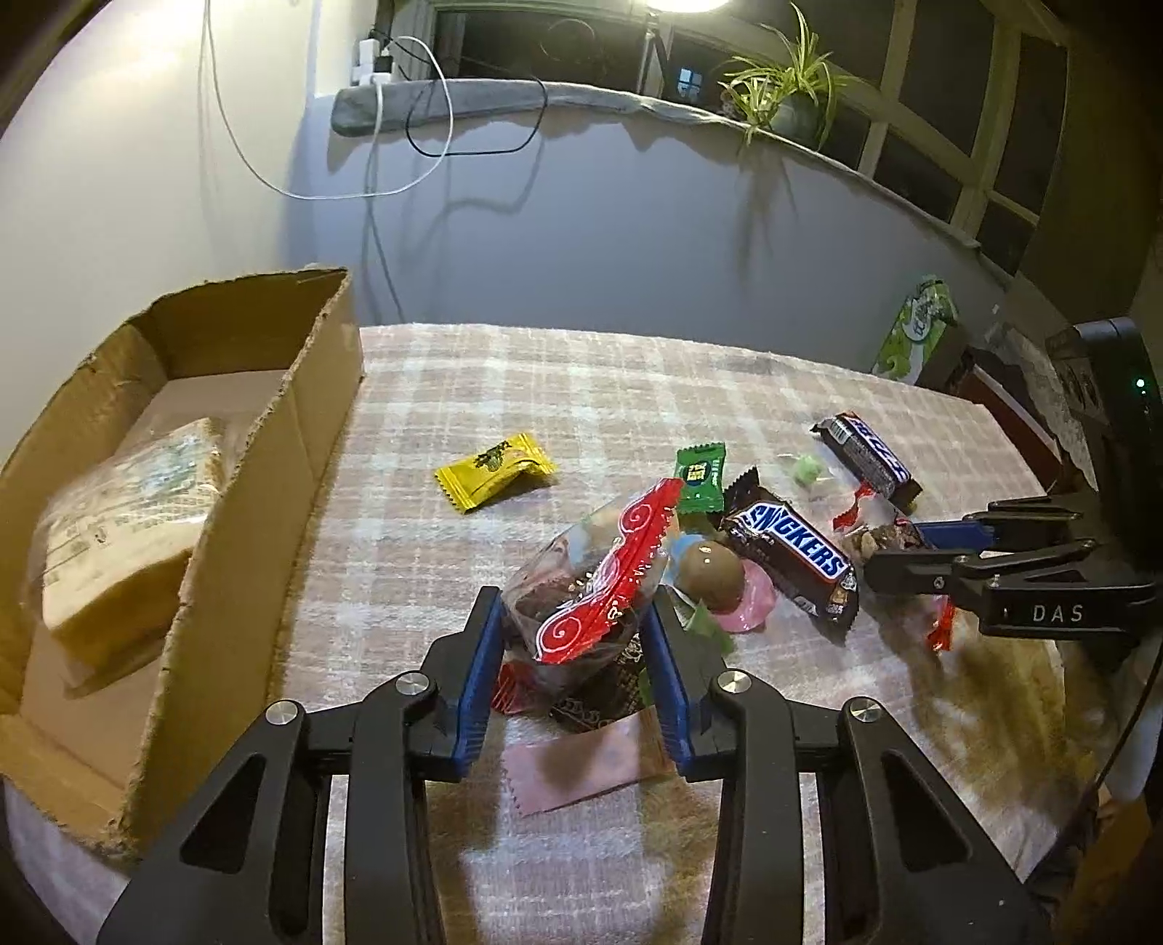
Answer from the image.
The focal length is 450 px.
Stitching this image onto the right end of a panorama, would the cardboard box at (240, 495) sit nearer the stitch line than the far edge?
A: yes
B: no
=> A
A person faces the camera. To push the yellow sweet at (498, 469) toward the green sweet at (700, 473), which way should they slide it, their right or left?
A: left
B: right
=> A
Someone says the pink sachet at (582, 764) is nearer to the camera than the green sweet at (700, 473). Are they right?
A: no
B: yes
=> B
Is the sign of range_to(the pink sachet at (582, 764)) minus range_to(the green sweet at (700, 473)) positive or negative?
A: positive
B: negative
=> B
